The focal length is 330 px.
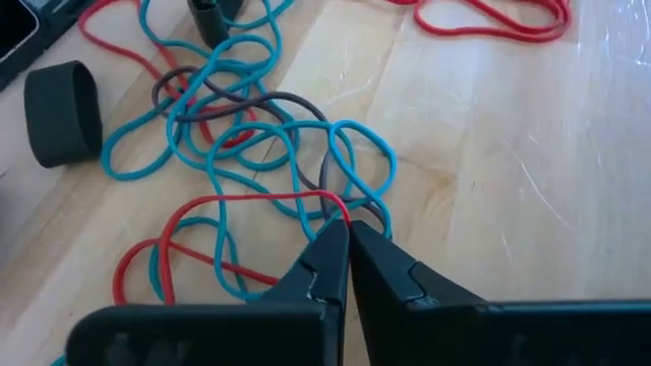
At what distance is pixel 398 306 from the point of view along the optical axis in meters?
0.062

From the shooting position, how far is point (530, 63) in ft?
0.516

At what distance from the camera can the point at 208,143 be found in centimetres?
14.5

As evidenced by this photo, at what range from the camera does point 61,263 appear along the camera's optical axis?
0.403ft

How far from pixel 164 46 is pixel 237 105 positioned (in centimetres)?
6.9

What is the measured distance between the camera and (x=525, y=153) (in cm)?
13.4

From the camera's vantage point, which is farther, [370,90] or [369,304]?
[370,90]

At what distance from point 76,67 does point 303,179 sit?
120mm

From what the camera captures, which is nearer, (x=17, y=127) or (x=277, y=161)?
(x=277, y=161)

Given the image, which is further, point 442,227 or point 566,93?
point 566,93

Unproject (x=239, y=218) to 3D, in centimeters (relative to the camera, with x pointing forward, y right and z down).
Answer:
(12.7, -3.2, 1.4)

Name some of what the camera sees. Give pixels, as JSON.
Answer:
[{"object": "red band", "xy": [255, 196]}]

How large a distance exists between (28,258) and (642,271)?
21.8 cm

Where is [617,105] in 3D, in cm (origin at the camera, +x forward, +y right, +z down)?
(14.2, 12.8, -3.3)

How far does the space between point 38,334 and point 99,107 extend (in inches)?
4.04

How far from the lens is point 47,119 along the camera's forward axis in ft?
0.441

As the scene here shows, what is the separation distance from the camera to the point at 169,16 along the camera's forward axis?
193mm

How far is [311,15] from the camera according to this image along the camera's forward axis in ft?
0.607
